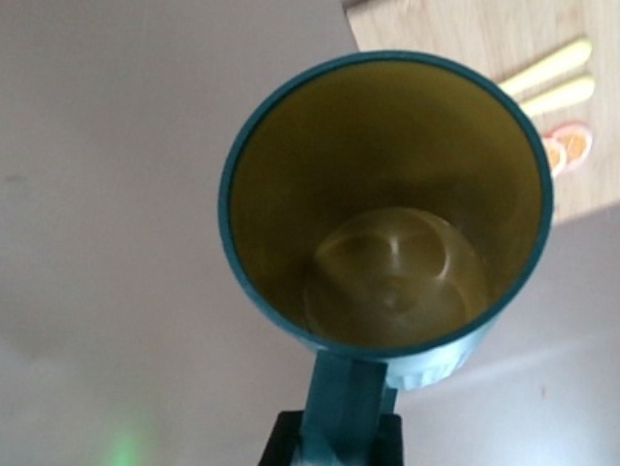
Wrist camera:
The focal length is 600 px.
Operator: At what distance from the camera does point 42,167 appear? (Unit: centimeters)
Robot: 61.1
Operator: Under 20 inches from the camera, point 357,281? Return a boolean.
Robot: True
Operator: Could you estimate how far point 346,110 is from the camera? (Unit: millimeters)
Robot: 178
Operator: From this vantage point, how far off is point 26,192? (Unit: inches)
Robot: 24.7
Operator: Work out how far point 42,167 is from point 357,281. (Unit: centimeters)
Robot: 47.7
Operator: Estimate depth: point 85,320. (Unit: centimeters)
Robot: 75.8
